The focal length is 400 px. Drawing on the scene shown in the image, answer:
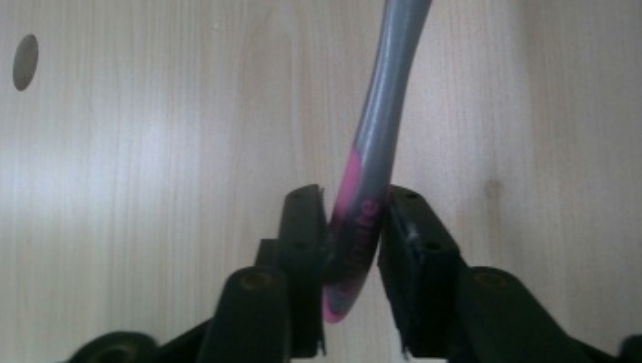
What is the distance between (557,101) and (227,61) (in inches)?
5.90

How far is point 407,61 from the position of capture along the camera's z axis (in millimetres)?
72

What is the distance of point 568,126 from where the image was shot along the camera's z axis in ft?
0.401

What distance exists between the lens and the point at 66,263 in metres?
0.270

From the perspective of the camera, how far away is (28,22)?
34.3cm

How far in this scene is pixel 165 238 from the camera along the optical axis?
217 mm

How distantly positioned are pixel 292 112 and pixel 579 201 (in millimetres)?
114

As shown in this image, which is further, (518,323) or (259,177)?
(259,177)

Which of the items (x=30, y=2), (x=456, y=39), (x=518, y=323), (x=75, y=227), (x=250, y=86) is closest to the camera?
(x=518, y=323)

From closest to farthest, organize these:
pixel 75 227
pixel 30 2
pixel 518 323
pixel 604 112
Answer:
pixel 518 323
pixel 604 112
pixel 75 227
pixel 30 2

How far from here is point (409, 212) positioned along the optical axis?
8.3 cm

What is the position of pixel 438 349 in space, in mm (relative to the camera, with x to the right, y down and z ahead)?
(23, 32, 75)

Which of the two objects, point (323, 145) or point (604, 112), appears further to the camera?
point (323, 145)

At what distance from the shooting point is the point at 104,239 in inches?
9.74

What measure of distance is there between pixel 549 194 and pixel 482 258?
2.9 cm

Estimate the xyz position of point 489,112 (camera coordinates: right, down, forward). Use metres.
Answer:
(0.057, -0.023, 0.135)

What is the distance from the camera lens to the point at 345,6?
16.9 cm

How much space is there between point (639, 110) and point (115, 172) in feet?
0.849

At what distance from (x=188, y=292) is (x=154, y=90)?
0.121 meters

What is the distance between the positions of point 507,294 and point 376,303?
0.089m

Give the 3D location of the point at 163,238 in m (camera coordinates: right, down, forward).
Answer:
(-0.088, 0.032, 0.217)

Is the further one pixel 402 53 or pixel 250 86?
pixel 250 86

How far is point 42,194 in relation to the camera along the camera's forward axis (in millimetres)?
298
